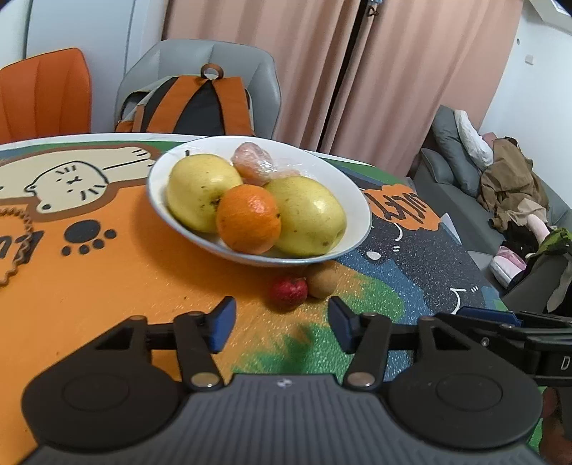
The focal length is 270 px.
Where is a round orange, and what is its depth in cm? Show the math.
Location: (247, 212)
Edges: (248, 184), (248, 253)
Apparent span = 253 − 184 = 69 px
Real span ≈ 4.1 cm
Distance = focal length × real span ÷ apparent span = 270 × 4.1 ÷ 69 = 16.0 cm
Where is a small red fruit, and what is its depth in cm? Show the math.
Location: (289, 291)
Edges: (269, 293), (307, 293)
Apparent span = 307 − 269 = 38 px
Real span ≈ 2.6 cm
Distance = focal length × real span ÷ apparent span = 270 × 2.6 ÷ 38 = 18.5 cm
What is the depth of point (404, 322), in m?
0.197
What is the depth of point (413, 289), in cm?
23.1
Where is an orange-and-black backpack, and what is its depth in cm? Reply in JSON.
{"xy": [197, 105], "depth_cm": 55.5}
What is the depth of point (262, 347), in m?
0.156
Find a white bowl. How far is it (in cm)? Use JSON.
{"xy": [348, 194], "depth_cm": 26.6}
